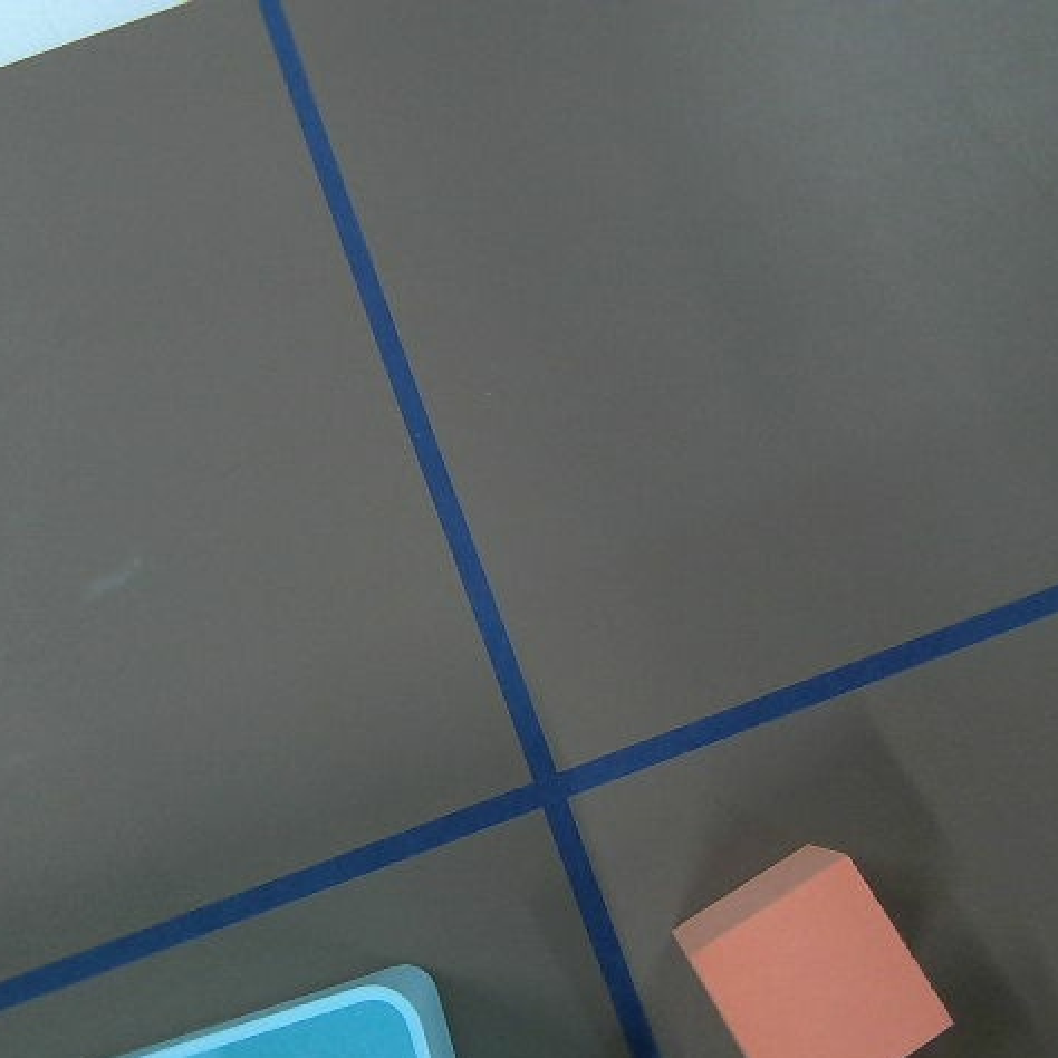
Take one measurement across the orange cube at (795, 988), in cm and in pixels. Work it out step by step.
Physical size ≈ 6.4 cm
Edges: (731, 1029), (894, 927)
Apparent size = √((894 − 731)² + (1029 − 927)²) = 192 px
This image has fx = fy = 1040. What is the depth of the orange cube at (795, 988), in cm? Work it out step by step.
Depth = focal length × physical size ÷ apparent size = 1040 × 6.4 ÷ 192 = 34.7 cm
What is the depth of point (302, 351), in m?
0.461
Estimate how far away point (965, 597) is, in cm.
42.7
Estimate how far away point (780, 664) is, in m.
0.424
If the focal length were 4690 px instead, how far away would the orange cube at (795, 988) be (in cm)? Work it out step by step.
Depth = focal length × physical size ÷ apparent size = 4690 × 6.4 ÷ 192 = 156.3 cm
